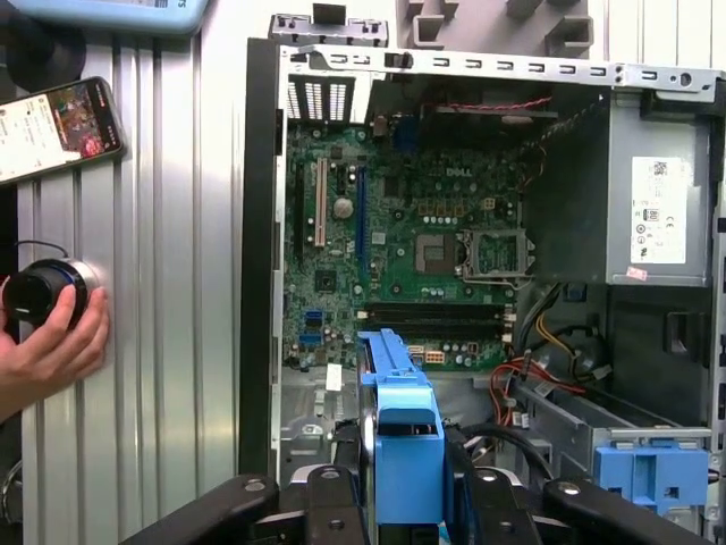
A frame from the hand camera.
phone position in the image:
<56, 128>
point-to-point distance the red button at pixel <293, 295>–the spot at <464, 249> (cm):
not in this picture
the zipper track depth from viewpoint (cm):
not in view
